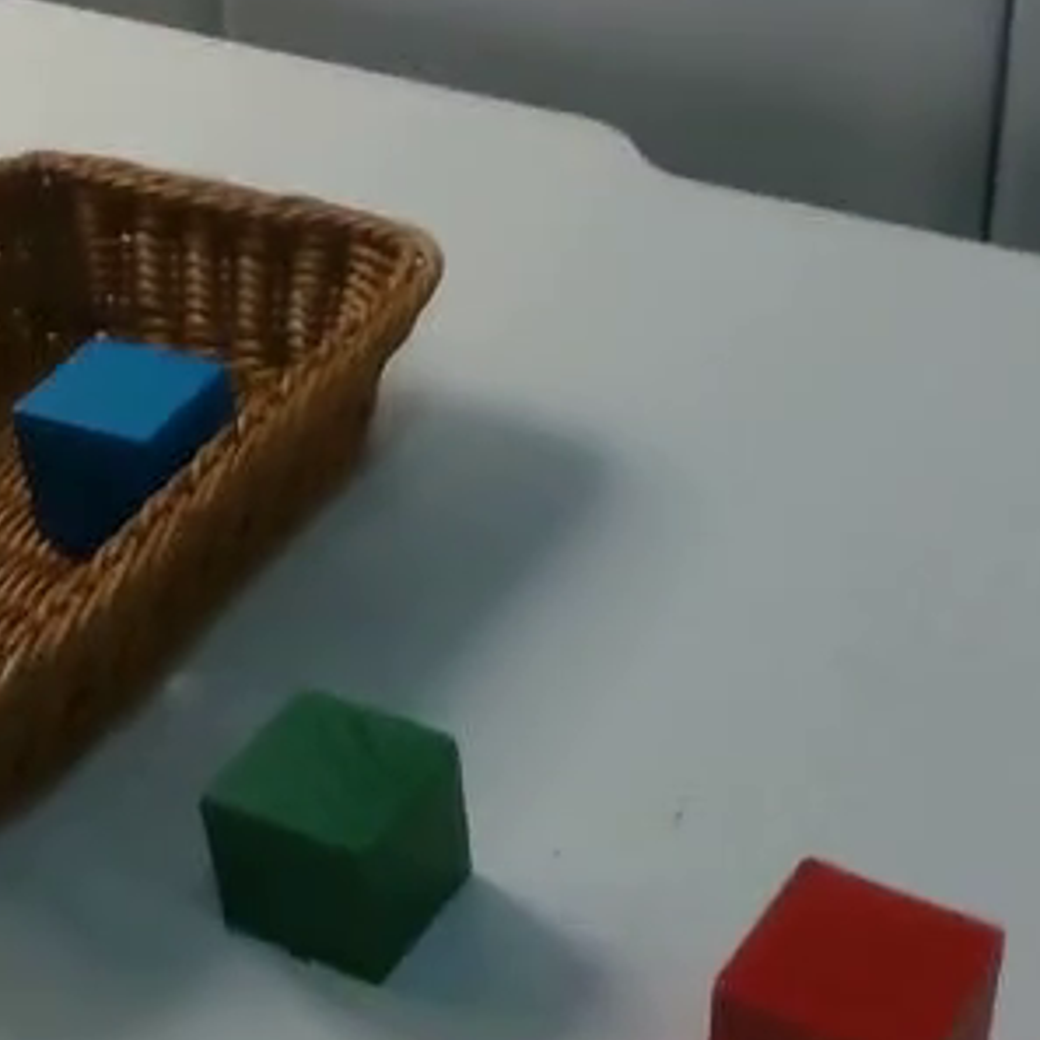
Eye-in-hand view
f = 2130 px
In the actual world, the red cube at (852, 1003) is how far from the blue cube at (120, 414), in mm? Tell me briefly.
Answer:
roughly 301 millimeters
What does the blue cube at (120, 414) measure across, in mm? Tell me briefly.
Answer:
Probably around 66 millimeters.
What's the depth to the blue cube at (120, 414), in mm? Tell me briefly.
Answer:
About 647 millimeters from the camera.
